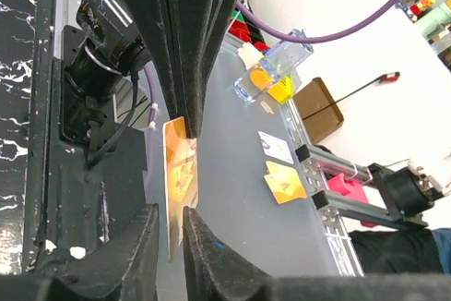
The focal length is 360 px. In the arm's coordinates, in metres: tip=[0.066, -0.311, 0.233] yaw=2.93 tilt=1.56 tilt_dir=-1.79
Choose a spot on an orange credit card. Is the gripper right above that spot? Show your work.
Orange credit card: at (181, 171)
Where the gripper would land: (169, 213)
Gap right in the picture: about 0.002 m
Gap up in the picture: about 0.020 m
Picture right, in the arm's axes = (cos(yaw), sin(yaw)) = (cos(2.93), sin(2.93)) = (-0.978, 0.210)
Picture up, in the arm's axes = (-sin(yaw), cos(yaw)) = (-0.210, -0.978)
Move = gap right * picture right + gap up * picture up = 0.002 * (-0.978, 0.210) + 0.020 * (-0.210, -0.978) = (-0.006, -0.019) m
Goal = tip + move = (0.066, -0.311) + (-0.006, -0.019) = (0.060, -0.330) m
Distance to move = sqrt((-0.006)^2 + (-0.019)^2) = 0.01992 m
Lined up (within 0.02 m)? 0.01992 < 0.02, so yes
